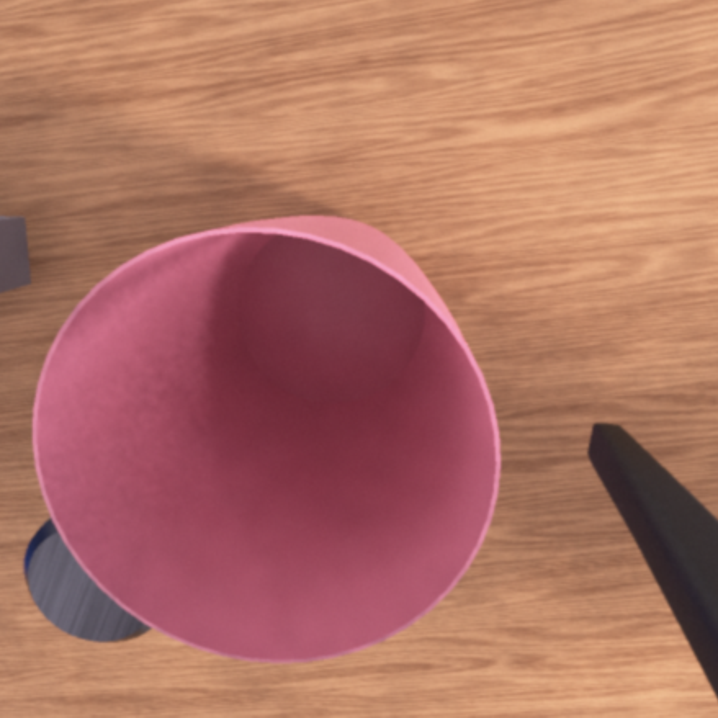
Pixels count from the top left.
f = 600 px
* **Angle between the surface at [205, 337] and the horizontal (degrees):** 86
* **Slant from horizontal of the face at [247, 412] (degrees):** 86
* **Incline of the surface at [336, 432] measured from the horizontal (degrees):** 86
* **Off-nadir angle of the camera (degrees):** 17
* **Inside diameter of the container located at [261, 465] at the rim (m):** 0.11
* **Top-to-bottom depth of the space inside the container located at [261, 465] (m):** 0.17
